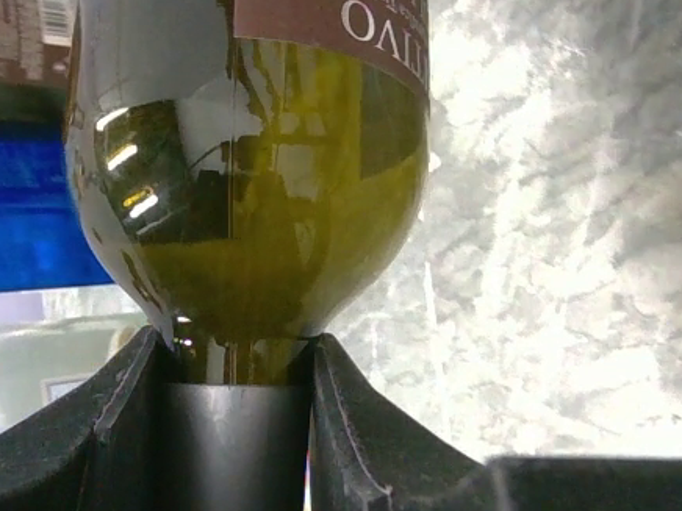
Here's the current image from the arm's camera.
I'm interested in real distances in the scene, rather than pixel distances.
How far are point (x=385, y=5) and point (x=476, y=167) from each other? 128 mm
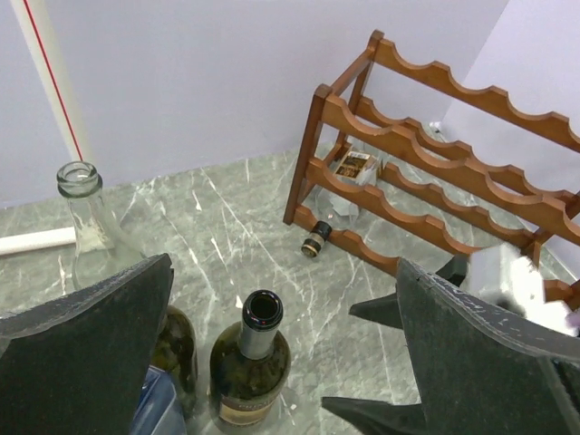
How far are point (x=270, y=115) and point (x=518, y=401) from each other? 702 mm
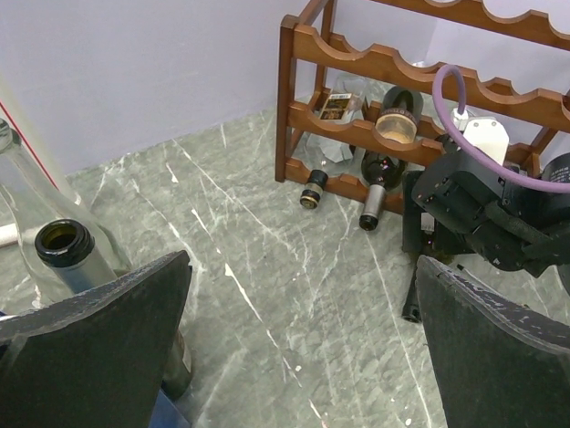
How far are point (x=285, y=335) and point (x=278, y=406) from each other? 84 mm
